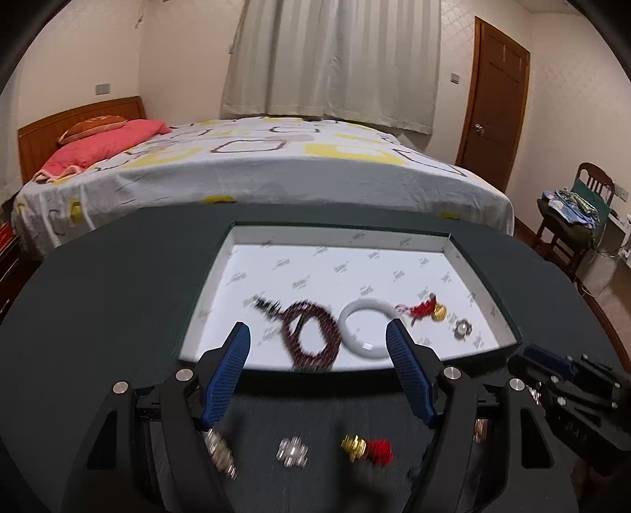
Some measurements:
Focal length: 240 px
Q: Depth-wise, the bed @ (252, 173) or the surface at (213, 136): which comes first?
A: bed @ (252, 173)
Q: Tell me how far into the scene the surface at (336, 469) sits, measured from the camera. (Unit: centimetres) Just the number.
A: 12.4
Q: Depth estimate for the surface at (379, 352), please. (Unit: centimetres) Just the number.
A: 20.3
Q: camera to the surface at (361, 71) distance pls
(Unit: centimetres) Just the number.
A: 133.7
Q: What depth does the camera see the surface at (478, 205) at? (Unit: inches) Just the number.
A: 21.5
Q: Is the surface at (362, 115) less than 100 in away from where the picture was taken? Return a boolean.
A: True
